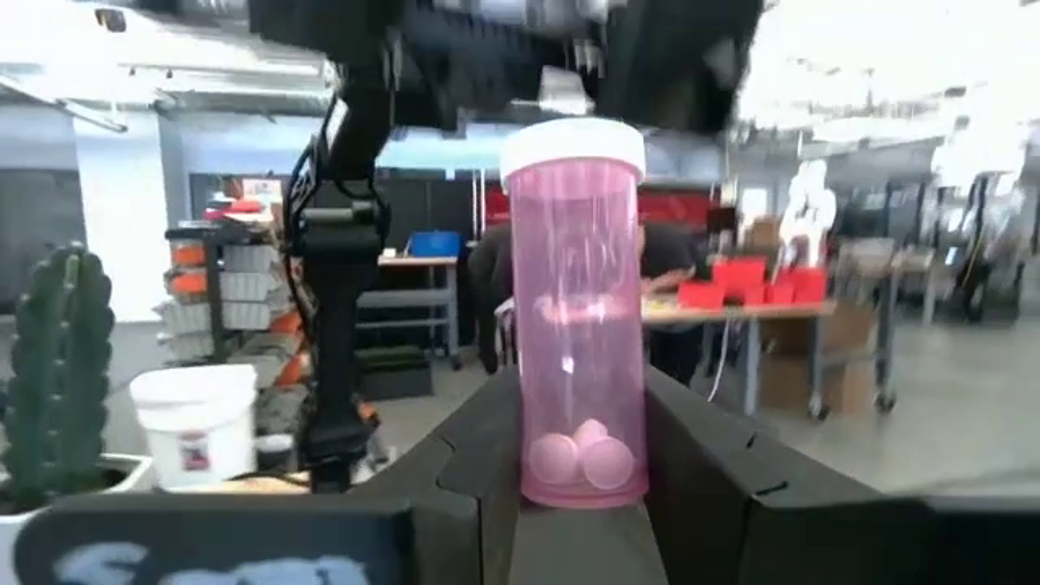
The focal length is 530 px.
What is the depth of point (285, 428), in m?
2.676
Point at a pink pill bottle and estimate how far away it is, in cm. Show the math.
Position in the image: (574, 325)
Opposite edges: (573, 117), (575, 507)
Span in pixels = sqrt((575 - 573)**2 + (507 - 117)**2) = 390 px
Actual span ~ 6.6 cm
Distance from the camera = focal length * actual span / span in pixels = 530 * 6.6 / 390 = 9.0 cm
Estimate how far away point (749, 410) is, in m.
3.278
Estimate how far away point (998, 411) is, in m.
3.251
